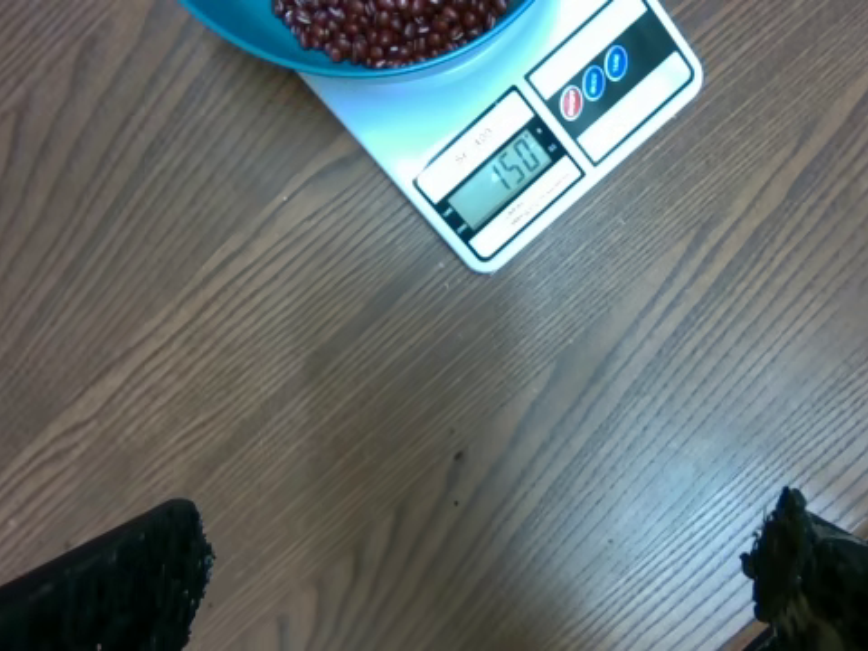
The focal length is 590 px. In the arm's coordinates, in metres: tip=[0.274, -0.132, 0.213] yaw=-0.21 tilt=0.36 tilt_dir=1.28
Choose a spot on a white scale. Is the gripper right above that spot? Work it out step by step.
White scale: at (501, 129)
Going straight down, the gripper lands at: (478, 349)
Offset right in the picture ≈ 0.010 m
Offset up in the picture ≈ 0.111 m
Picture right, in the arm's axes = (cos(yaw), sin(yaw)) = (cos(-0.21), sin(-0.21)) = (0.978, -0.208)
Picture up, in the arm's axes = (-sin(yaw), cos(yaw)) = (0.208, 0.978)
Move = offset right × picture right + offset up × picture up = 0.010 × (0.978, -0.208) + 0.111 × (0.208, 0.978) = (0.033, 0.106) m
Target = tip + move = (0.274, -0.132) + (0.033, 0.106) = (0.307, -0.026) m
Distance to move = √(0.033² + 0.106²) = 0.111 m
Lined up (within 0.02 m)? 0.111 ≥ 0.02, so no
